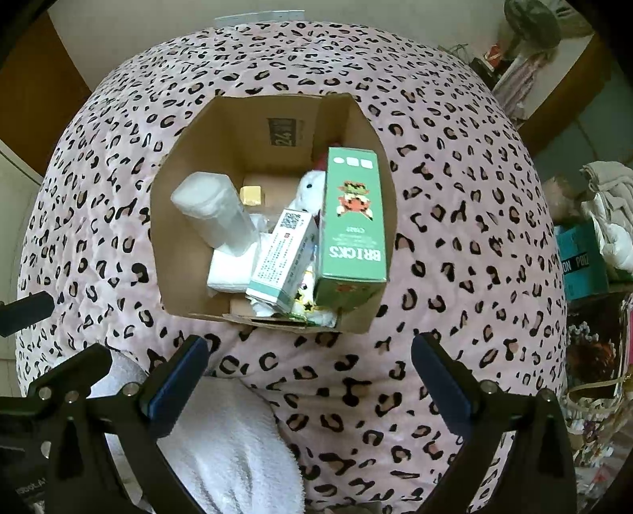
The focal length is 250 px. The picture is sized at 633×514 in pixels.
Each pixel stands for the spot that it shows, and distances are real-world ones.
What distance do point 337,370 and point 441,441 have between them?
222mm

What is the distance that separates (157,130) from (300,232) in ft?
1.269

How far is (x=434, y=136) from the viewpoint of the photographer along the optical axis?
0.403 m

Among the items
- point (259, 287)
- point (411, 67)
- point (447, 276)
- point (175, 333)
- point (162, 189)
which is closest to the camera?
point (162, 189)

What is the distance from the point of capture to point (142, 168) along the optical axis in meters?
0.338

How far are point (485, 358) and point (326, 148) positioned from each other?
1.323 feet

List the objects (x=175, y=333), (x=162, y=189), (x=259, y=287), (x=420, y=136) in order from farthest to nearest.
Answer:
(x=420, y=136)
(x=175, y=333)
(x=259, y=287)
(x=162, y=189)

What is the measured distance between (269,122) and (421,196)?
9.97 inches

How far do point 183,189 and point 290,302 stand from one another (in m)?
0.145

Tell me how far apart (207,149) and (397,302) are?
29.8 centimetres

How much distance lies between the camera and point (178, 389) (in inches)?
2.59

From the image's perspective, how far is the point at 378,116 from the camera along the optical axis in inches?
15.70

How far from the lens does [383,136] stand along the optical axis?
38.6cm

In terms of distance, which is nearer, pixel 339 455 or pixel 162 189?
pixel 162 189

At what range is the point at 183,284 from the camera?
0.200 metres

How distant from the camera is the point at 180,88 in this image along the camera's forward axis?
1.268 feet

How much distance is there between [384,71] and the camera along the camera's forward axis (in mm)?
454

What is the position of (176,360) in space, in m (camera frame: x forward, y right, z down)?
(0.075, -0.052, 0.038)

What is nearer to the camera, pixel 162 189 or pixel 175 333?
pixel 162 189

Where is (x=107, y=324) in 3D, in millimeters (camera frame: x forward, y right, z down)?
(273, -330, 104)

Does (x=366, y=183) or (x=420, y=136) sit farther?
(x=420, y=136)

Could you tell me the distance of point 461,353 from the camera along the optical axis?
30.8 centimetres

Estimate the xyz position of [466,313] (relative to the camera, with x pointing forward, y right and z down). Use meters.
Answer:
(0.325, 0.234, 0.086)
